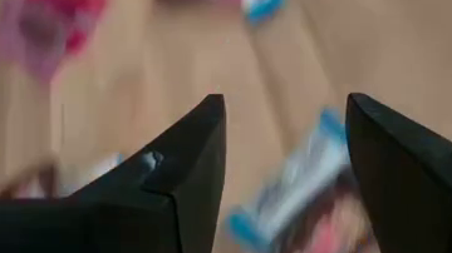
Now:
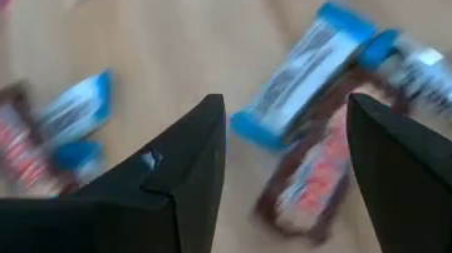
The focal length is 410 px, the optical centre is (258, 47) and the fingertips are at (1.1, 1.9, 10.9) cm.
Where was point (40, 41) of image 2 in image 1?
[74, 119]
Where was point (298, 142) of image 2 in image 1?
[289, 239]
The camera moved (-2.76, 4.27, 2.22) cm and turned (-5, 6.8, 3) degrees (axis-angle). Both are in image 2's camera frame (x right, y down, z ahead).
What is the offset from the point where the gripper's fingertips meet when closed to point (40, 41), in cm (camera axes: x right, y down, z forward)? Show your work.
Same point in image 1: (74, 119)
Lens distortion: small
With the camera's turn undone = (74, 119) rotated by (5, -6.8, -3) degrees = (18, 97)
Parallax in y = 97 - 41 = 56 px
Pixels from centre = 97 - 47 = 50 px
Depth = (focal length · move down - pixels from centre · move ahead) / parallax = (410 · 4.27 - 50 · 2.22) / 56 = (1750.7 - 111) / 56 = 1639.7 / 56 = 29.3 cm
Right of the camera = (x - centre x) · depth / focal length = (40 - 258) · 29.3 / 410 = -15.6 cm
Down from the camera = (y - centre y) · depth / focal length = (41 - 47) · 29.3 / 410 = -0.4 cm
Offset = (right, down, depth) - fingertips = (-15.6, -0.4, 29.3) - (1.1, 1.9, 10.9) = (-16.7, -2.3, 18.4) cm
If I closed now, would that point be between the fingertips? no
